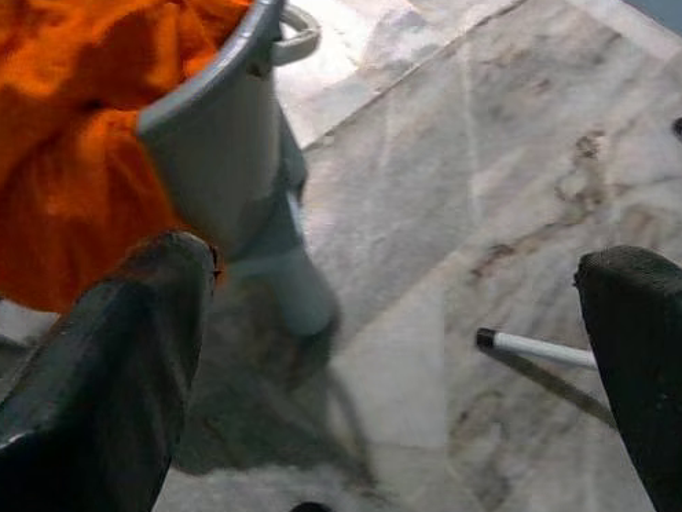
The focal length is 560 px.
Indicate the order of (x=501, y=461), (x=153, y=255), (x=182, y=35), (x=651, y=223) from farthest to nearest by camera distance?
(x=651, y=223) > (x=501, y=461) > (x=182, y=35) > (x=153, y=255)

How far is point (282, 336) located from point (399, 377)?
0.594ft

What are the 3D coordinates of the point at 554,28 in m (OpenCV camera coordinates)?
(0.394, -0.417, 0.994)

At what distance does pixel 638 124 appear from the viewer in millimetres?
927

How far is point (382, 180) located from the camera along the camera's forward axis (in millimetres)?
902

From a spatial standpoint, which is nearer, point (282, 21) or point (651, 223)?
point (282, 21)

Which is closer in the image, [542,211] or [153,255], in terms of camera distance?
[153,255]

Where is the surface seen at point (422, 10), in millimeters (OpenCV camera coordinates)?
(153, -454, 1012)

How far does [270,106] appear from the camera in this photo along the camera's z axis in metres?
0.414

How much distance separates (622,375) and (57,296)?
0.312 meters

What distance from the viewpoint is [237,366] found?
81.3 cm

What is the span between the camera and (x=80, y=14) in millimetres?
306

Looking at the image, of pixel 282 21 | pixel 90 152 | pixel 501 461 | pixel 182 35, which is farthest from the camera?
pixel 501 461

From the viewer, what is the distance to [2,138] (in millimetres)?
284

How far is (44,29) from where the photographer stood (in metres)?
0.298

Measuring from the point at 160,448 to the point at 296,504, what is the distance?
0.748 meters

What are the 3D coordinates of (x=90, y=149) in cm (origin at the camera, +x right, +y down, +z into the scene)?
(-12.9, -5.5, 28.8)

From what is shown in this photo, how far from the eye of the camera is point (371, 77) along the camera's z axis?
968 mm

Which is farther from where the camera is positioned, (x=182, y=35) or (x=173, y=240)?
(x=182, y=35)

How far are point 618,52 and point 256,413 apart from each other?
0.874 meters

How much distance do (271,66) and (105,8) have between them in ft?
0.326

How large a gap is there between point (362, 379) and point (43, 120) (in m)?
0.602

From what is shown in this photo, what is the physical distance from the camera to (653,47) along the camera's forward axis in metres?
0.976
